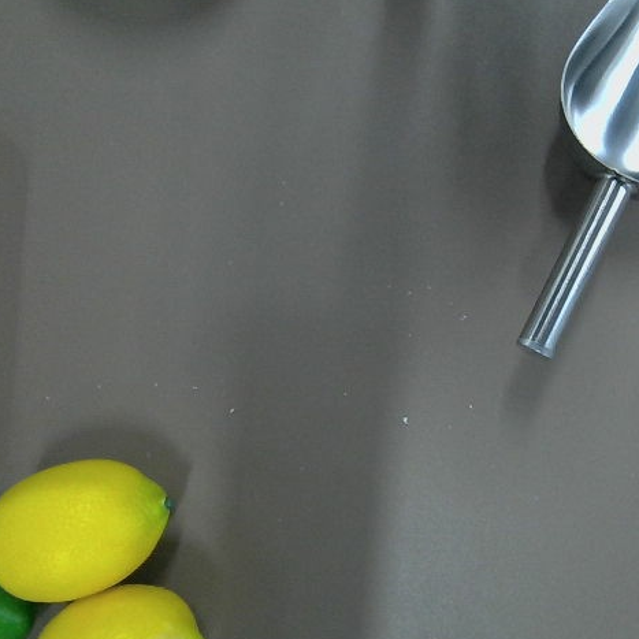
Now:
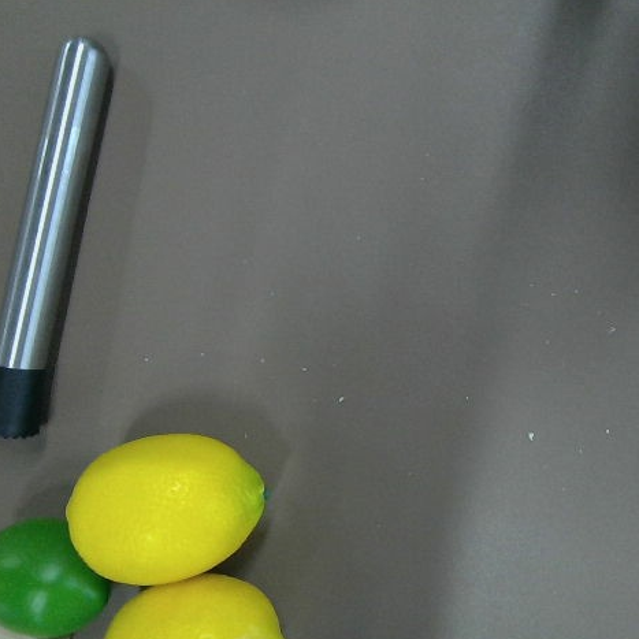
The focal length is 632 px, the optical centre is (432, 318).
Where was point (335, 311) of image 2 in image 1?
[218, 330]
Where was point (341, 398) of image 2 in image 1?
[232, 409]
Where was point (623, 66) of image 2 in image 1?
[445, 87]
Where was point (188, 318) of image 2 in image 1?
[81, 354]
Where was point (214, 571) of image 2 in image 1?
[128, 581]
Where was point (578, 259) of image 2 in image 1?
[427, 259]
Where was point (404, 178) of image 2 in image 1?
[266, 204]
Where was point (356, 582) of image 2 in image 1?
[265, 573]
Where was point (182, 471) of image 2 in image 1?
[84, 491]
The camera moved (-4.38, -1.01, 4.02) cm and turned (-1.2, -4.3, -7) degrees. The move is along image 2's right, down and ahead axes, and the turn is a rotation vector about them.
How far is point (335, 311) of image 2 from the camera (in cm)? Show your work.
Same point in image 1: (218, 330)
Lens distortion: small
Without the rotation = (218, 330) rotated by (1.2, 4.3, 7) degrees = (270, 294)
Parallax in x = 270 − 335 = -65 px
Pixels from centre = 270 − 432 = -162 px
Depth = (focal length × move right − pixels from centre × move ahead) ÷ parallax = (632 × (-4.38) − (-162) × 4.02) ÷ (-65) = (-2768.16 − (-651.24)) ÷ (-65) = -2116.92 ÷ (-65) = 32.6 cm
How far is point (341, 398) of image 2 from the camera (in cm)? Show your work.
Same point in image 1: (232, 409)
Lens distortion: small
Without the rotation = (232, 409) rotated by (1.2, 4.3, 7) degrees = (275, 372)
Parallax in x = 275 − 341 = -66 px
Pixels from centre = 275 − 432 = -157 px
Depth = (focal length × move right − pixels from centre × move ahead) ÷ parallax = (632 × (-4.38) − (-157) × 4.02) ÷ (-66) = (-2768.16 − (-631.14)) ÷ (-66) = -2137.02 ÷ (-66) = 32.4 cm
